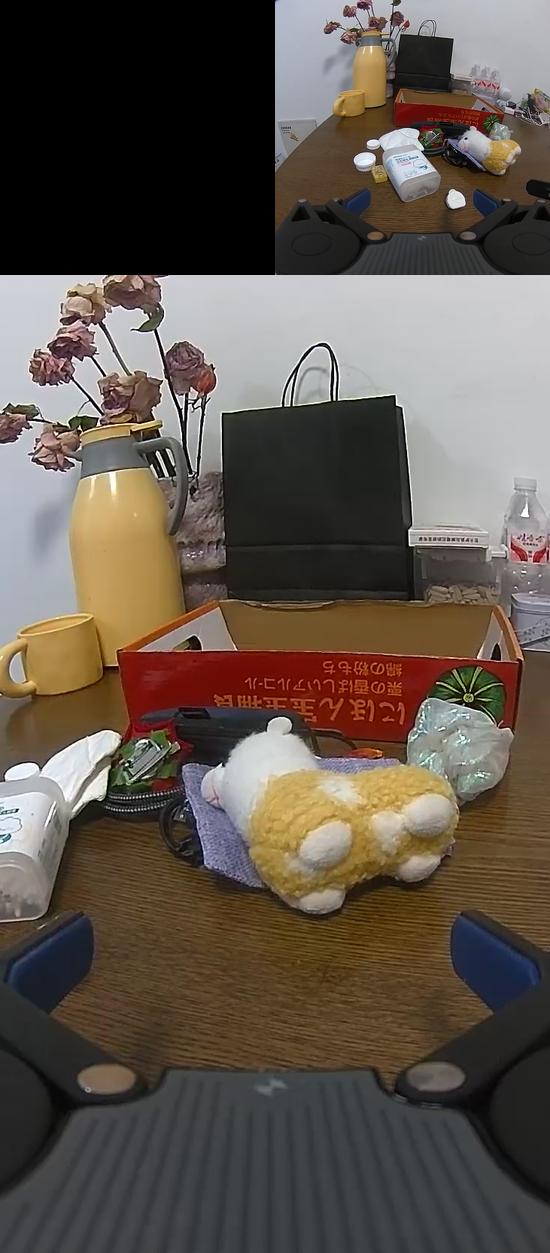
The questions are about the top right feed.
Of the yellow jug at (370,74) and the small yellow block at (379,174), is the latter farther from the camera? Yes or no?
no
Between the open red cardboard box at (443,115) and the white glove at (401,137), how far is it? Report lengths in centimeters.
15.6cm
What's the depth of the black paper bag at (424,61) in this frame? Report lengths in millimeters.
688mm
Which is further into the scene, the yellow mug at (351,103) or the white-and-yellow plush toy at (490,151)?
the yellow mug
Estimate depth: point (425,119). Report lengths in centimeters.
44.0cm
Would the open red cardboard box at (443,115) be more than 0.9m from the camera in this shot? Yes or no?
no
